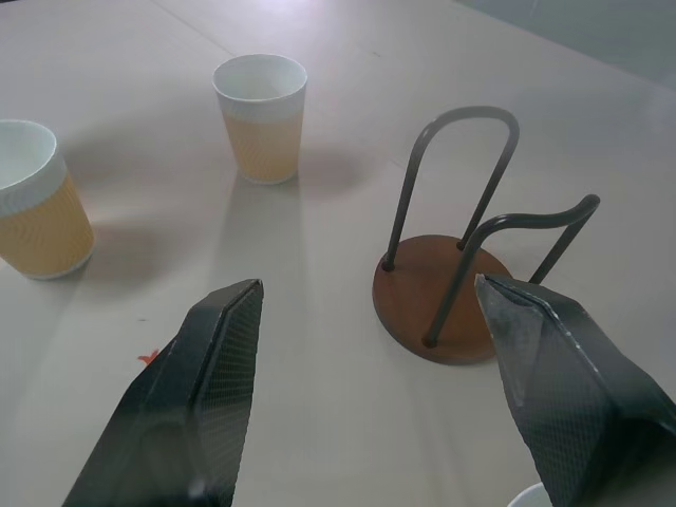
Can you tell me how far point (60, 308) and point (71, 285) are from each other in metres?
0.019

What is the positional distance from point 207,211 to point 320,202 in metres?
0.094

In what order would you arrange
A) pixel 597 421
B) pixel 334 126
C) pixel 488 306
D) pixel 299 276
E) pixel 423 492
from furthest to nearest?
pixel 334 126 > pixel 299 276 > pixel 423 492 > pixel 488 306 > pixel 597 421

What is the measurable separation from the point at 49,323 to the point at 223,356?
10.41 inches

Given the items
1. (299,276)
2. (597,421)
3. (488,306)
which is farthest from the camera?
(299,276)

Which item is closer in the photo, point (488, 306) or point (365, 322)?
point (488, 306)

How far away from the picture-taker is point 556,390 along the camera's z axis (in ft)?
0.229

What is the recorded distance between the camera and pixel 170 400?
6.0 centimetres

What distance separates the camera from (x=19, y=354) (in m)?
0.260

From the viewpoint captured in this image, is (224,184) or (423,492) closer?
(423,492)

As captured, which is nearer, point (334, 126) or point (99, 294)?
point (99, 294)

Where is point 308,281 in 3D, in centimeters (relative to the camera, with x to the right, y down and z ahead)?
(-1.6, 2.2, 30.3)

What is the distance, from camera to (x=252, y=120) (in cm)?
30.4

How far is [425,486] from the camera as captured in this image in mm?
218

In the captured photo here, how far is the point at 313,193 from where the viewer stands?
0.361m

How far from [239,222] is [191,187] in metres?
0.062

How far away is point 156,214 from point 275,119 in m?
0.125

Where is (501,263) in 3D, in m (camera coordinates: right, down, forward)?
(0.124, 0.009, 0.304)

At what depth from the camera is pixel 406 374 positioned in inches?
10.19

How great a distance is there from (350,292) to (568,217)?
15.3 cm

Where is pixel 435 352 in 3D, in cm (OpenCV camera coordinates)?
(6.4, 6.2, 25.5)

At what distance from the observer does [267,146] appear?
32.3 centimetres

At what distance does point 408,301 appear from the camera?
0.277m
